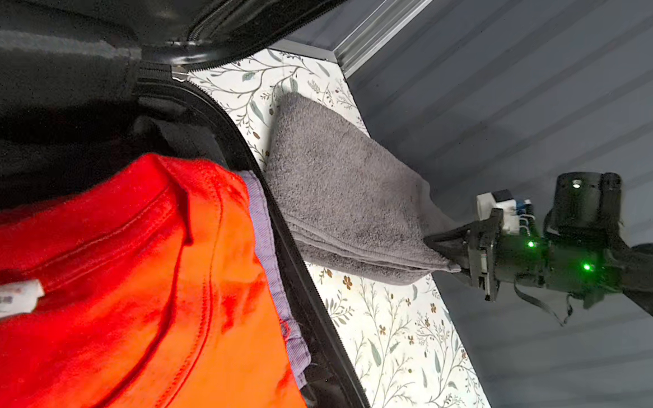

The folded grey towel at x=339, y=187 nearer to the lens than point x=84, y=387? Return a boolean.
False
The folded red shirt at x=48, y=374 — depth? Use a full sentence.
The folded red shirt at x=48, y=374 has a depth from the camera of 0.146 m.
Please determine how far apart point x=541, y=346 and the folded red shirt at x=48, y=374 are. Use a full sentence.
Between point x=541, y=346 and the folded red shirt at x=48, y=374, the distance is 0.669 m.
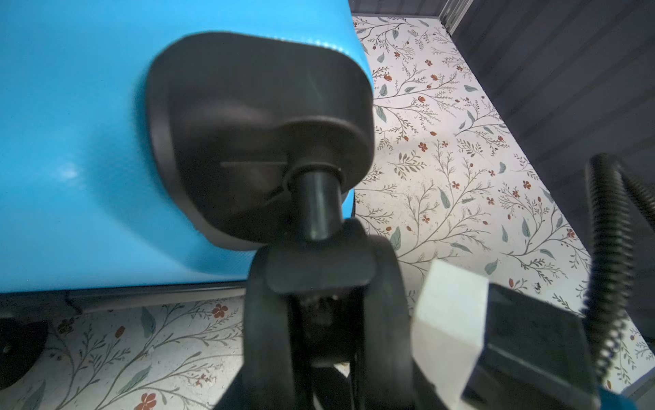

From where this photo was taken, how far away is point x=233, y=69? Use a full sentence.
Point x=233, y=69 has a depth from the camera of 0.063 m.
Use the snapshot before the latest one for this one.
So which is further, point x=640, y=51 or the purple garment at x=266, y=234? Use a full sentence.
Of the pair point x=640, y=51 and the purple garment at x=266, y=234, the one farther out is point x=640, y=51.
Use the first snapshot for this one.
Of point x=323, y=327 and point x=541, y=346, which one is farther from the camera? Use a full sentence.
Comparing point x=323, y=327 and point x=541, y=346, the more distant object is point x=541, y=346.
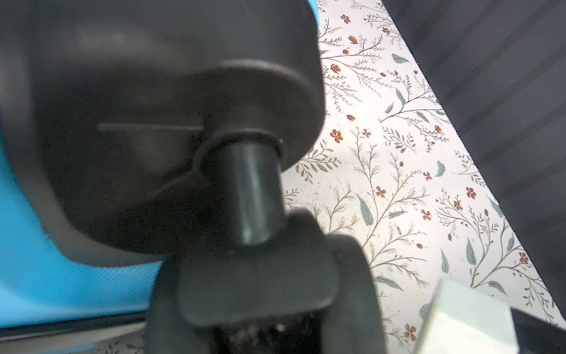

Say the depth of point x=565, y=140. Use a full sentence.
The z-distance from the camera to point x=565, y=140 is 0.451 m.
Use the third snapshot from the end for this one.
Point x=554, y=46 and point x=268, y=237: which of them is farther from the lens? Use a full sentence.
From the camera's viewpoint, the farther of point x=554, y=46 and point x=268, y=237 is point x=554, y=46.
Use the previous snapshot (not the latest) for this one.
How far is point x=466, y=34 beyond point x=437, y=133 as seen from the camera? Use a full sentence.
Measured from the camera, point x=466, y=34 sits behind point x=437, y=133 by 0.165 m.
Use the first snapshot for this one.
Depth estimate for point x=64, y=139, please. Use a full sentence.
As far as I can tell, point x=64, y=139 is 0.232 m from the camera.
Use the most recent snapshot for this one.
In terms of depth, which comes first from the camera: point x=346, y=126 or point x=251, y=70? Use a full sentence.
Looking at point x=346, y=126 and point x=251, y=70, what sits nearer the lens is point x=251, y=70.
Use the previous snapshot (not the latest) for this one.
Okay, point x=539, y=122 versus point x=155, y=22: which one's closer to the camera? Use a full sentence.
Comparing how far point x=539, y=122 and point x=155, y=22 are from the camera, the nearer is point x=155, y=22.
